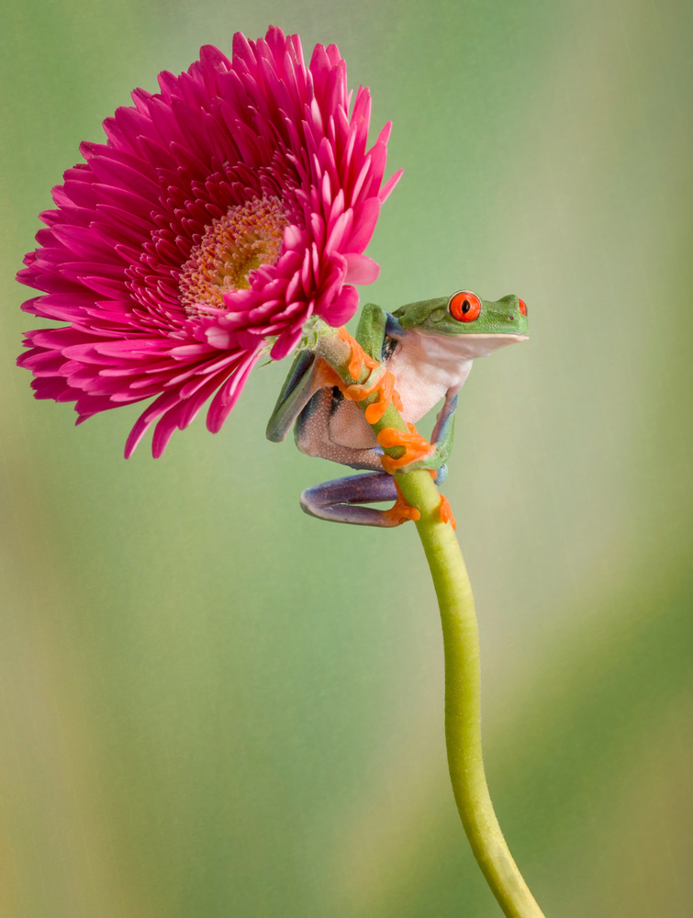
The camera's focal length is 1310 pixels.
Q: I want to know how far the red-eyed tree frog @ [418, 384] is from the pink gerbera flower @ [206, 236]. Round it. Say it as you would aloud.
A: Five centimetres.
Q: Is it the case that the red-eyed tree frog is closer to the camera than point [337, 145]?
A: No.
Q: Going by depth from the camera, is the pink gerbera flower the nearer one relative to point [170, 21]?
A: Yes.
